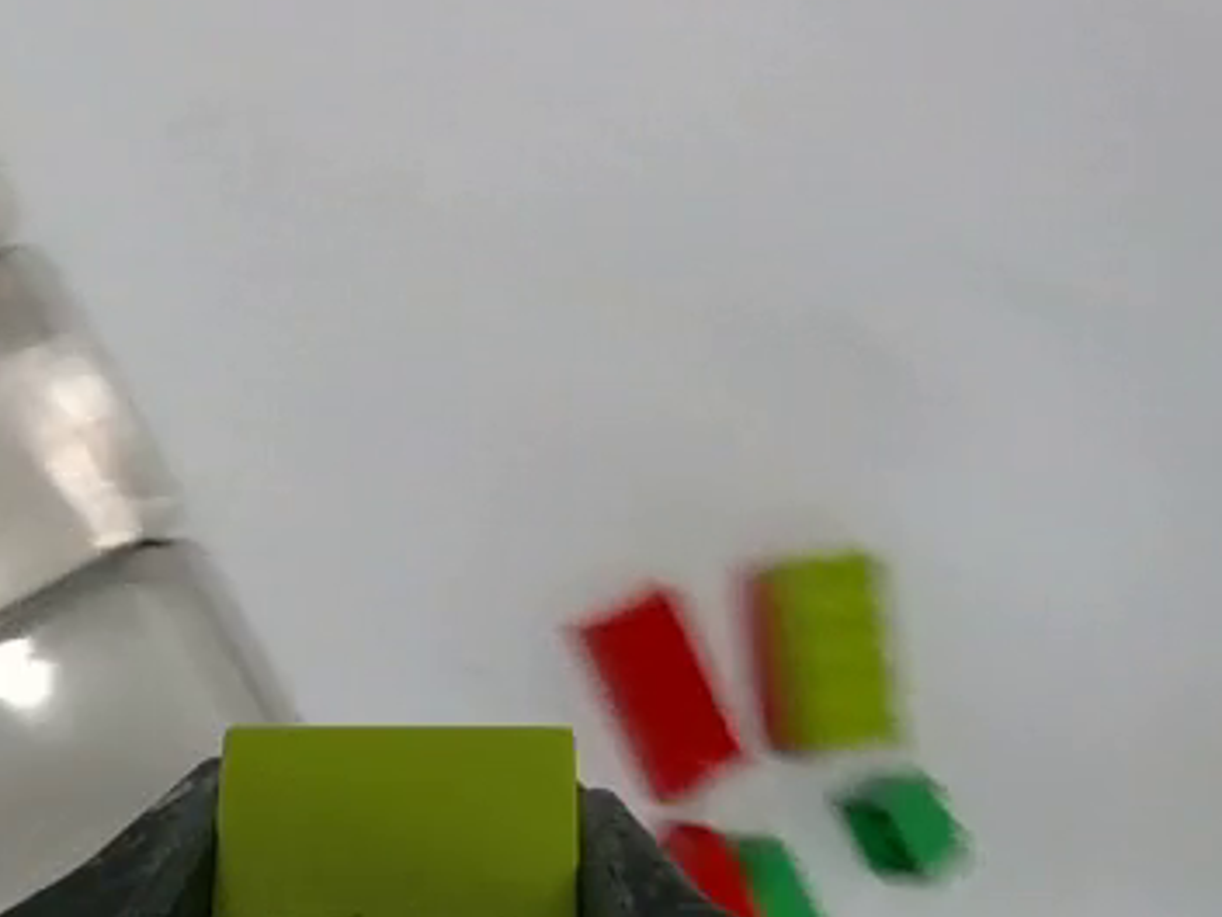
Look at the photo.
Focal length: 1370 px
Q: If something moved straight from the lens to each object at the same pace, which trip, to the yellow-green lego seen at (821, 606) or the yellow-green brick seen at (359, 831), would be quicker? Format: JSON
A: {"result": "the yellow-green brick"}
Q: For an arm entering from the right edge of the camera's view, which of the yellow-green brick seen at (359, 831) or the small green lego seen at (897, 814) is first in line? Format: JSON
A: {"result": "the small green lego"}
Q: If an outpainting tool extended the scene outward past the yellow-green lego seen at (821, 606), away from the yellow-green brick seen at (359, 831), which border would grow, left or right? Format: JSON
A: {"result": "right"}
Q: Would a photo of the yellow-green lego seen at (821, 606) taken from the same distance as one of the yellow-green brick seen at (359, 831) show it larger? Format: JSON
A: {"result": "yes"}
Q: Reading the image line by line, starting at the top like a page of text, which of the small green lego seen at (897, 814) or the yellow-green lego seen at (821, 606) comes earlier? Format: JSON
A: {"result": "the yellow-green lego"}
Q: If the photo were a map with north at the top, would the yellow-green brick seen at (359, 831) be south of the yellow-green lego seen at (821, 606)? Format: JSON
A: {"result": "yes"}
